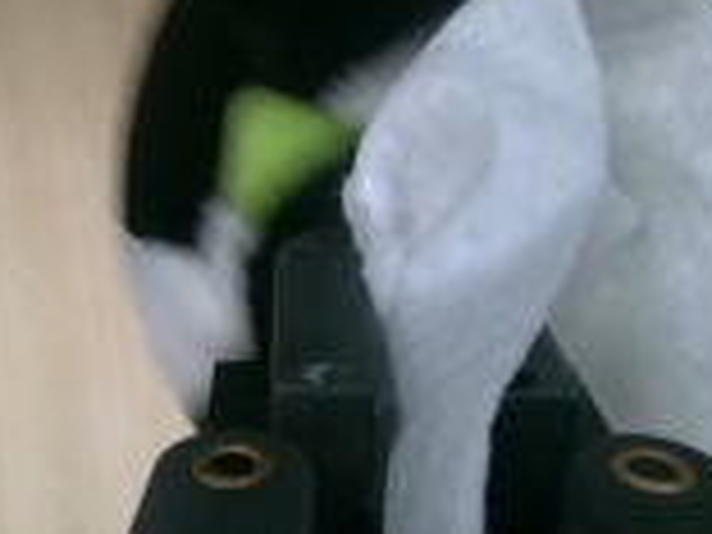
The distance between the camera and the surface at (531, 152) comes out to 3 inches.
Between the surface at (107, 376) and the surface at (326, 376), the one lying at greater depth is the surface at (107, 376).
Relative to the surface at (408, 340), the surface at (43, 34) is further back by 8 inches.
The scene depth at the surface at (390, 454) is 3 inches.
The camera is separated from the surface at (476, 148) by 4 inches.
